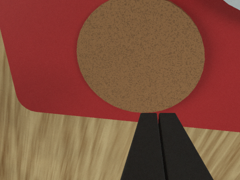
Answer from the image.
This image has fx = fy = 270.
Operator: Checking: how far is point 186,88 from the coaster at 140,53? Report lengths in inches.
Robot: 2 inches.
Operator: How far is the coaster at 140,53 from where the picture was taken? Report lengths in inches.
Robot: 9 inches.
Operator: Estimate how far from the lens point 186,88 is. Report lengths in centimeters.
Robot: 23 centimeters.
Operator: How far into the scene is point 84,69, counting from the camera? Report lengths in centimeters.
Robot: 23 centimeters.
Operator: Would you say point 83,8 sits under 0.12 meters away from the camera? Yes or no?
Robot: No.
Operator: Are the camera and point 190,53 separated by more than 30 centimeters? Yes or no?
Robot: No.
